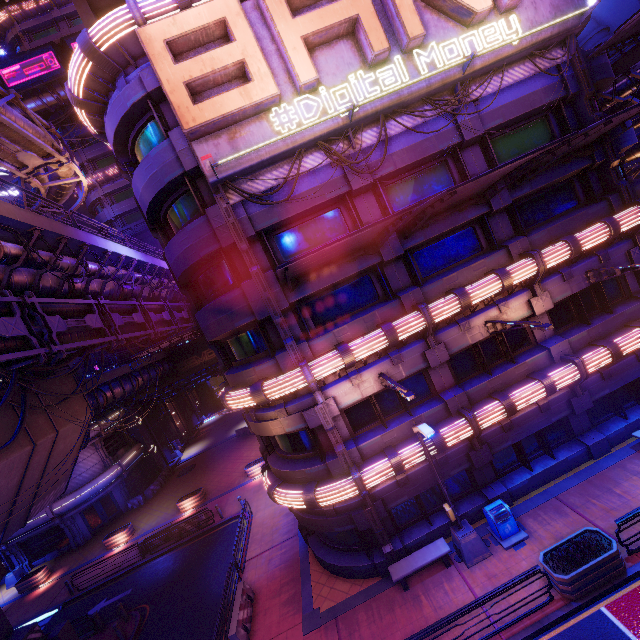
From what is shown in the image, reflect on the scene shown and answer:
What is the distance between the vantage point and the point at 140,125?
1249 cm

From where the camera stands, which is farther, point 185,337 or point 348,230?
point 185,337

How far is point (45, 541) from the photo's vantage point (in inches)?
1142

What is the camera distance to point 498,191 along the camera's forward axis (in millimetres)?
11984

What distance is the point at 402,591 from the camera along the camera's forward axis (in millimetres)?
12211

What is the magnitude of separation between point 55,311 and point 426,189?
17461mm

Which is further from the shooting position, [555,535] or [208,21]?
[555,535]

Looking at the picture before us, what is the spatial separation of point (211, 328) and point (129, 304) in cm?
1133

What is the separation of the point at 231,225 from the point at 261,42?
617cm

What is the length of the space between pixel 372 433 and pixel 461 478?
190 inches

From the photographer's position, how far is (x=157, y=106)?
12.1 metres

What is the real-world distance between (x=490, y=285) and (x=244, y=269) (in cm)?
954

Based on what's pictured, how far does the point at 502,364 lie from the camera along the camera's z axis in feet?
45.6

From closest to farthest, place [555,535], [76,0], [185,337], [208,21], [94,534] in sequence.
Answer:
[208,21], [555,535], [76,0], [185,337], [94,534]

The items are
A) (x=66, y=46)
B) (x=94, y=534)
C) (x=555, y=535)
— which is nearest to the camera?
(x=555, y=535)

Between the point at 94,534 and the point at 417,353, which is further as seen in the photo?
the point at 94,534

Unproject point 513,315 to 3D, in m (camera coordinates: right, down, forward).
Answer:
(8.10, -0.19, 13.40)

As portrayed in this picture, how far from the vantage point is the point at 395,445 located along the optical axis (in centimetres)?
1305

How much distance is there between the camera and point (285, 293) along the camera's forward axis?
12391mm

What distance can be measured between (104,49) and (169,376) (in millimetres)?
31759

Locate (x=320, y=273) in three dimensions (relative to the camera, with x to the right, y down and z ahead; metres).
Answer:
(0.02, -1.82, 12.50)

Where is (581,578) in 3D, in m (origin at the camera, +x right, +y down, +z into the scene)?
(7.86, 7.77, 9.62)

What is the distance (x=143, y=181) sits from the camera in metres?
12.6
